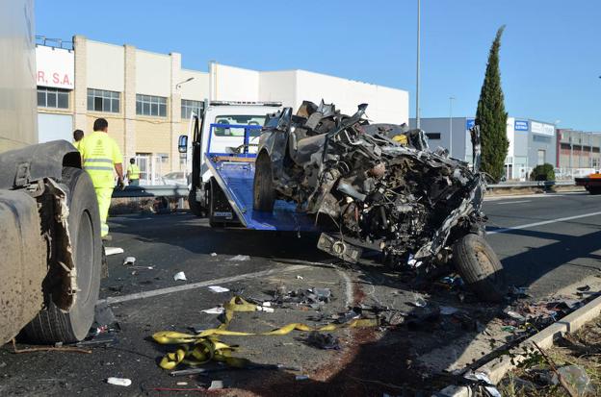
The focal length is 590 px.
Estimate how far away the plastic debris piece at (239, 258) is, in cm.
785.9
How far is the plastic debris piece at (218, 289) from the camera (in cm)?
600.0
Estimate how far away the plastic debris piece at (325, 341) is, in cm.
438.7
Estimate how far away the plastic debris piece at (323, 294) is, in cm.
588.3
